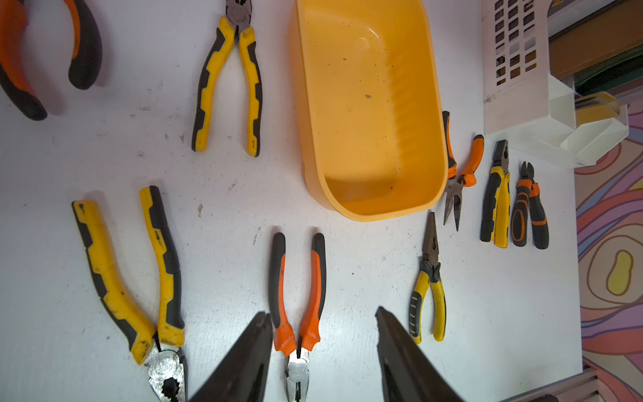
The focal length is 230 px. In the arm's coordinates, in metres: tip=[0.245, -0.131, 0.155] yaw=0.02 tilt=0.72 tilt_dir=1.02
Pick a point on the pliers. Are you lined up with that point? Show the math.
Pliers: at (155, 345)
Spot straight below the gripper: (261, 267)
Offset right in the image ≈ -0.082 m
Offset up in the image ≈ -0.048 m
Image right, in the arm's axes = (cos(yaw), sin(yaw)) = (cos(0.02), sin(0.02)) = (1.000, 0.020)
Image up, in the arm's axes = (-sin(yaw), cos(yaw)) = (-0.020, 1.000)
Move = offset right · image right + offset up · image up = -0.082 · (1.000, 0.020) + (-0.048) · (-0.020, 1.000) = (-0.081, -0.050) m
Target = tip + move = (0.245, -0.131) + (-0.081, -0.050) = (0.164, -0.181) m
Length of the move = √((-0.081)² + (-0.050)²) = 0.095 m
Lined up (within 0.02 m)? 0.095 ≥ 0.02, so no
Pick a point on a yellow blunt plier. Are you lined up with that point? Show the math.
Yellow blunt plier: at (235, 29)
Spot straight below the gripper: (261, 267)
Offset right in the image ≈ -0.035 m
Offset up in the image ≈ 0.214 m
Image right, in the arm's axes = (cos(yaw), sin(yaw)) = (cos(0.02), sin(0.02)) = (1.000, 0.020)
Image up, in the arm's axes = (-sin(yaw), cos(yaw)) = (-0.020, 1.000)
Move = offset right · image right + offset up · image up = -0.035 · (1.000, 0.020) + 0.214 · (-0.020, 1.000) = (-0.039, 0.213) m
Target = tip + move = (0.245, -0.131) + (-0.039, 0.213) = (0.206, 0.082) m
Length of the move = √((-0.039)² + 0.213²) = 0.217 m
Lined up (within 0.02 m)? 0.217 ≥ 0.02, so no
